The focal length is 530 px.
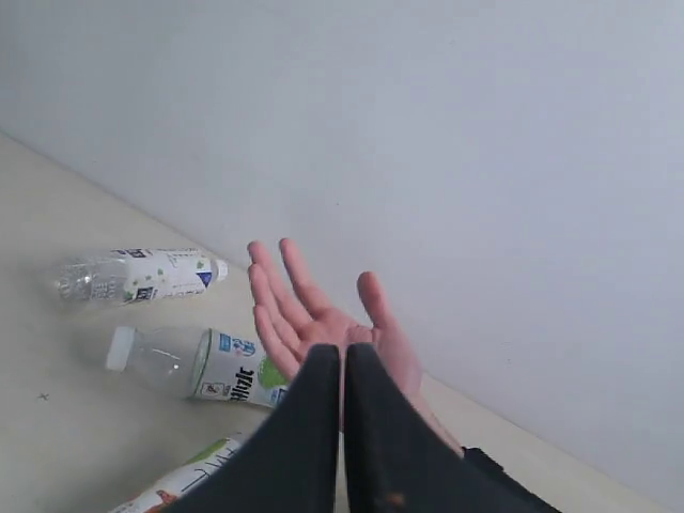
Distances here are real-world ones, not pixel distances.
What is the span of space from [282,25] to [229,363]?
44.1 cm

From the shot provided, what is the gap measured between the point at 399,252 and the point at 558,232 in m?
0.205

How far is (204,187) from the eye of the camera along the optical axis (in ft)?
2.640

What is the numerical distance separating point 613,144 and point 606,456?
42.0cm

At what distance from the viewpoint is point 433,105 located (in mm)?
663

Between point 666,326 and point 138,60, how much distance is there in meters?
0.795

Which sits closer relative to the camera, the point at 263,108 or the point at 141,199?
the point at 263,108

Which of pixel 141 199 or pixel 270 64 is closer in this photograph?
pixel 270 64

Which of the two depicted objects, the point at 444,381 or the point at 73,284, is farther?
the point at 444,381

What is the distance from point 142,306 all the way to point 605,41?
0.609 metres

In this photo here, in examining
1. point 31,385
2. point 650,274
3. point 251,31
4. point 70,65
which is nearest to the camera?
point 31,385

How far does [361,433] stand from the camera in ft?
0.275

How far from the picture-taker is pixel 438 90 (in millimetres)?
655

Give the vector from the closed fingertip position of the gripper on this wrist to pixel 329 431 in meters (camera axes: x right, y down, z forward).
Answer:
(-0.001, -0.001, -0.037)

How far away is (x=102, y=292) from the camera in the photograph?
0.570 m

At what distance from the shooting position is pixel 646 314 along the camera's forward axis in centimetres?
65.2

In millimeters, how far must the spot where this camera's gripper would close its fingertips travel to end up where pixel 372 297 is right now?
254

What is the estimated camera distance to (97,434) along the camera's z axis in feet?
1.487

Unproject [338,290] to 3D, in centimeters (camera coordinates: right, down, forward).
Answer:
(-0.3, 8.0, 78.3)

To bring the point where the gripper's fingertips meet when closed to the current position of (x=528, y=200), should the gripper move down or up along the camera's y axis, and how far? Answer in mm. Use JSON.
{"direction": "up", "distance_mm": 77}

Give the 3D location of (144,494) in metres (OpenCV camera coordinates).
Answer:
(-0.130, 0.171, 0.353)

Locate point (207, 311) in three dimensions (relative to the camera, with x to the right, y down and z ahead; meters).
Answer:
(-0.171, 0.097, 0.682)

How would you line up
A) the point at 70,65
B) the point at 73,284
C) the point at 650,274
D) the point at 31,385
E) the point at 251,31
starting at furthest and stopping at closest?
the point at 70,65
the point at 251,31
the point at 650,274
the point at 73,284
the point at 31,385

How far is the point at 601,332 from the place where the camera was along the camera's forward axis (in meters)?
0.676

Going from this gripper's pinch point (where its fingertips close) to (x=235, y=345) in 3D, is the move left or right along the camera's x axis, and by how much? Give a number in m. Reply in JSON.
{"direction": "left", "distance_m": 0.104}

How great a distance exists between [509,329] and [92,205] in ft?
2.094

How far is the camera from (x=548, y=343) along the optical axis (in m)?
0.702
